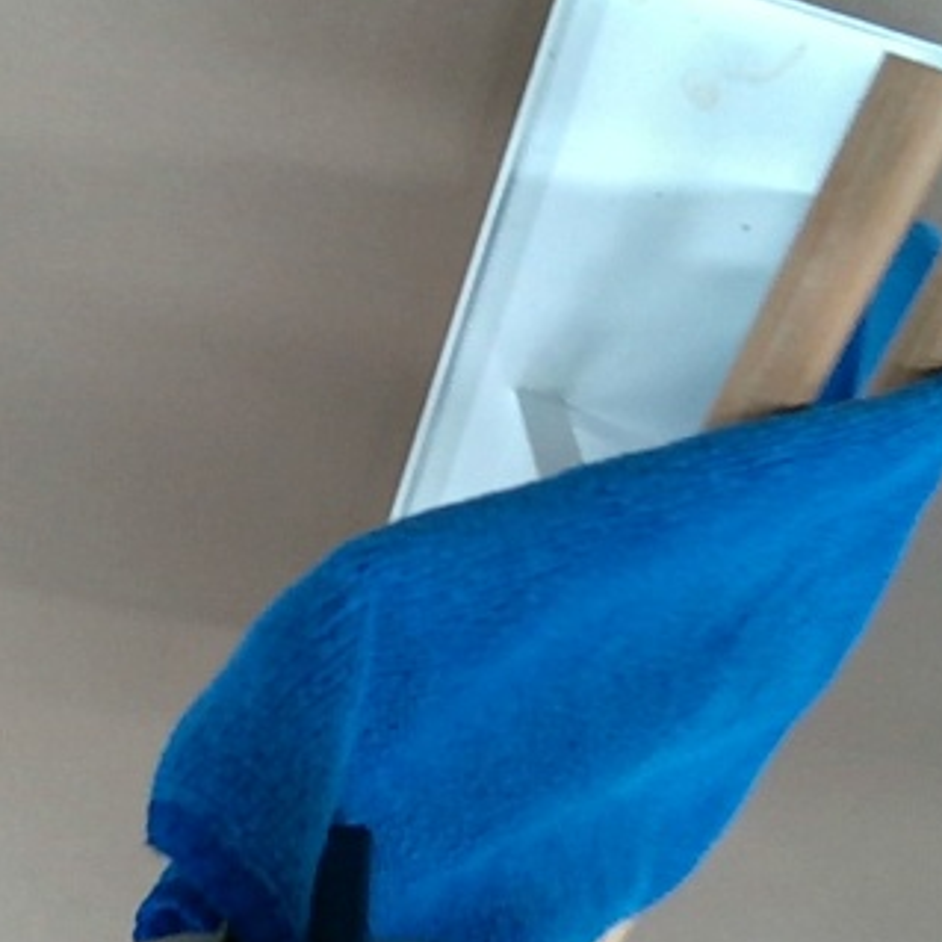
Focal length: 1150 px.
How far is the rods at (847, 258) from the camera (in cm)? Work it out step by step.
True span ≈ 1.5 cm
Endpoints: (799, 234), (880, 275)
Span in pixels = √((880 - 799)² + (275 - 234)²) = 91 px
Depth = focal length × true span / span in pixels = 1150 × 1.5 / 91 = 19.0 cm
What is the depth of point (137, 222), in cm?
30.5
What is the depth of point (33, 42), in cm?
28.4
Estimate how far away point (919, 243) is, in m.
0.27
